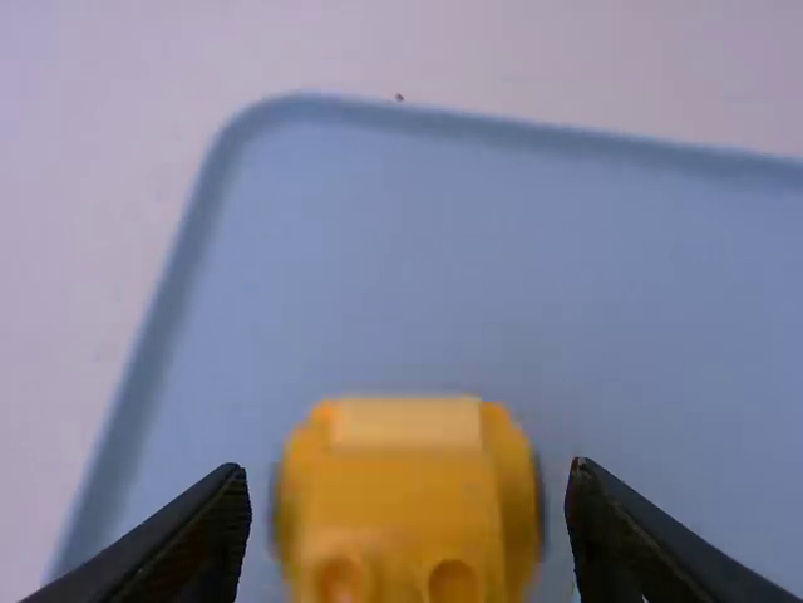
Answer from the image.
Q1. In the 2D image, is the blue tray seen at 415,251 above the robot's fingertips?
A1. Yes.

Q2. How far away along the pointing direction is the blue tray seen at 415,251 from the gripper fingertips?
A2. Around 95 mm forward.

